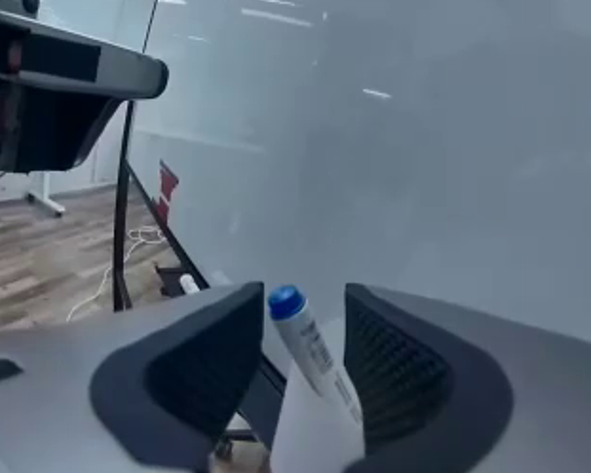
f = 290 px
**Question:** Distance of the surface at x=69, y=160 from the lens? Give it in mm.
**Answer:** 152

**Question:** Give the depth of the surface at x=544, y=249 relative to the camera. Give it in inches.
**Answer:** 4.2

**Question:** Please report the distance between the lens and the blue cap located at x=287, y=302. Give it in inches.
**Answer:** 4.3

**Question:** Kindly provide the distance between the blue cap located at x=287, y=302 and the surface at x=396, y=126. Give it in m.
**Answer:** 0.117

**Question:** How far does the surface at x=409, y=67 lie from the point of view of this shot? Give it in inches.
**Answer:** 5.5

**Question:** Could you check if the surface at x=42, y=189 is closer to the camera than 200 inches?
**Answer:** yep

